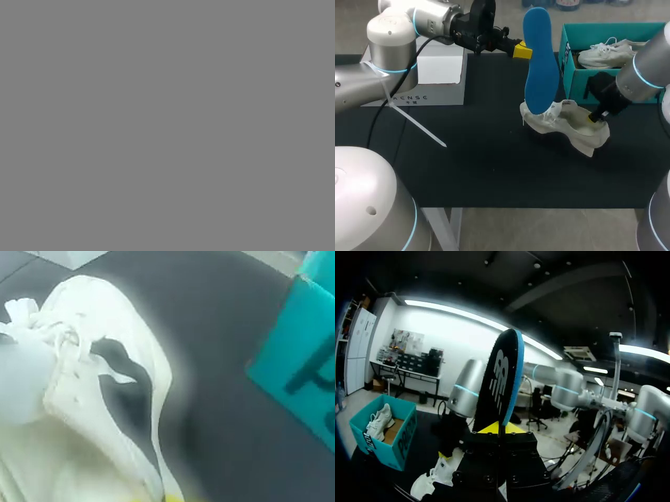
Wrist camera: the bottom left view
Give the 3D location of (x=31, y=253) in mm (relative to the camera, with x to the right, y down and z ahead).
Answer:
(-370, -368, 484)

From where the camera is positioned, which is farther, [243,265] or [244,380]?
[243,265]

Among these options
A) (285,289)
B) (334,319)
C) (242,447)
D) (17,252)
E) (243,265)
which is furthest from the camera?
(17,252)

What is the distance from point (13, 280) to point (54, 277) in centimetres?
14.1

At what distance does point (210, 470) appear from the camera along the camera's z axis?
217 mm

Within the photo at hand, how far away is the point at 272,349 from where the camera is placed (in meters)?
0.218

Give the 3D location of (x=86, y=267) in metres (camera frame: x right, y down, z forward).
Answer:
(-0.164, -0.235, 0.411)

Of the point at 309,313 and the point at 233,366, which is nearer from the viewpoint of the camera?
the point at 309,313

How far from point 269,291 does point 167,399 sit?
0.976ft

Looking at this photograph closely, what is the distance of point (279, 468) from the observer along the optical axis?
217 mm

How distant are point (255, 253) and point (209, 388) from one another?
2.315 meters

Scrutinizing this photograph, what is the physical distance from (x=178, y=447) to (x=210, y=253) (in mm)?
418

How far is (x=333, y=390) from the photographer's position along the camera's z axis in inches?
7.15

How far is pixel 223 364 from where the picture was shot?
287 mm

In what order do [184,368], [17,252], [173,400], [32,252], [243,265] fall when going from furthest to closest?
1. [17,252]
2. [32,252]
3. [243,265]
4. [184,368]
5. [173,400]

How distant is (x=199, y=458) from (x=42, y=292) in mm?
408

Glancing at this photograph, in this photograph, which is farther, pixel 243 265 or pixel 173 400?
pixel 243 265

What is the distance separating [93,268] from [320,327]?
0.413 metres

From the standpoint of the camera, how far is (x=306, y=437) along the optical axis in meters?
0.236

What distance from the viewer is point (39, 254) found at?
1.481 feet

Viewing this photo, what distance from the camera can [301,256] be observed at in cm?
209.4

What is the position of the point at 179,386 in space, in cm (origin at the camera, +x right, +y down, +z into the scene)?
(1.4, 1.2, 26.9)

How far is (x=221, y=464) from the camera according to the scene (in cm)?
22.1
